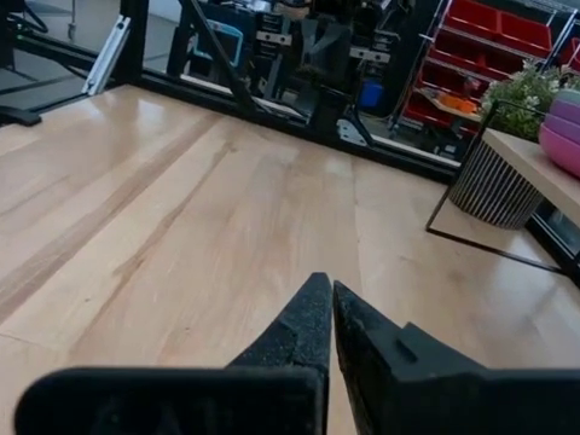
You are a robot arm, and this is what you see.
what is distance of the surface at <402, 81> to the camera
=> Estimated at 362.2cm.
what is distance of the surface at <156, 98> to the camera
=> Estimated at 66.4cm.
what is distance of the surface at <25, 372> to the camera
=> Estimated at 20.9cm.
what is distance of the surface at <334, 156> to the camera
=> Estimated at 66.3cm.
